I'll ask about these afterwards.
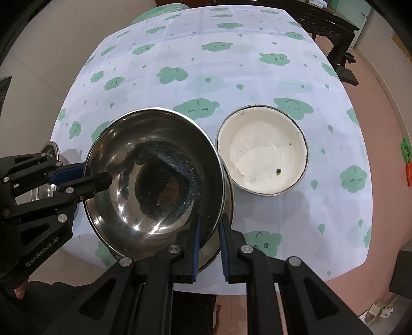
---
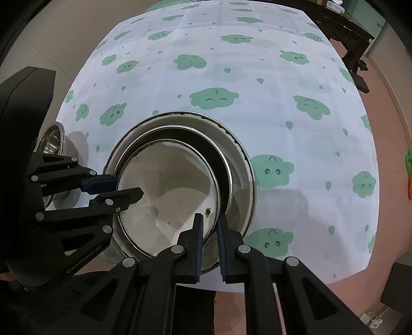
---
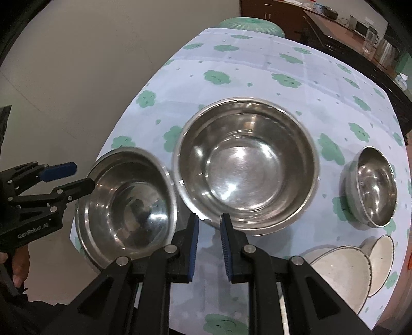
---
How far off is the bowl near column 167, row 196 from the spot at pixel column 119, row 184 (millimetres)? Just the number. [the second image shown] 57
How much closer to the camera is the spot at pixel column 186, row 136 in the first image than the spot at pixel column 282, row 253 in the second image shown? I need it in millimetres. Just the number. 39
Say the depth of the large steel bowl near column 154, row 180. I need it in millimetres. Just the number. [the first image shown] 158
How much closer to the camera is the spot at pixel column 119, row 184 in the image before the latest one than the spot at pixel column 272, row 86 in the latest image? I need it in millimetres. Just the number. 129
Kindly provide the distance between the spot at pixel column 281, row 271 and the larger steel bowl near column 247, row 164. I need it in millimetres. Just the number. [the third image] 181
